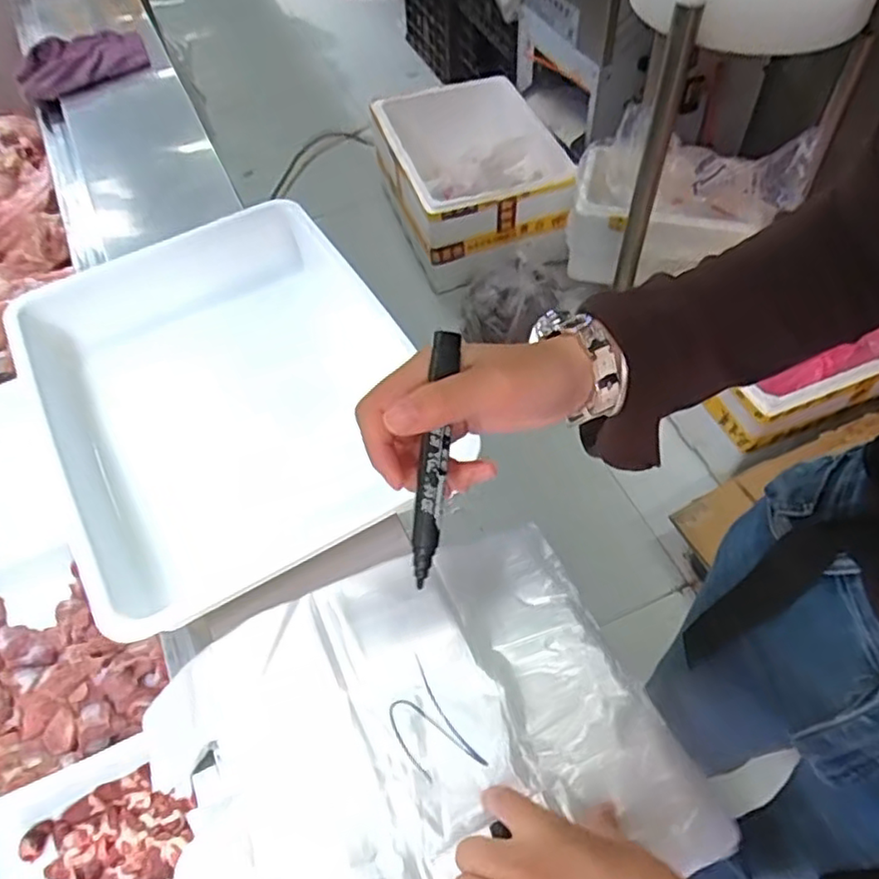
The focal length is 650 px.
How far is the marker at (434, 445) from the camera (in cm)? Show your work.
Opposite edges: (448, 330), (421, 588)
Actual span parallel to the image plane ~ 11.9 cm
Span in pixels = sqrt((448 - 421)**2 + (588 - 330)**2) = 259 px
Distance = focal length * actual span / span in pixels = 650 * 11.9 / 259 = 29.9 cm
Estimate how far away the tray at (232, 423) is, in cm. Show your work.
Opposite edges: (63, 475), (410, 345)
Actual span parallel to the image plane ~ 32.6 cm
Span in pixels = sqrt((410 - 63)**2 + (475 - 345)**2) = 371 px
Distance = focal length * actual span / span in pixels = 650 * 32.6 / 371 = 57.1 cm
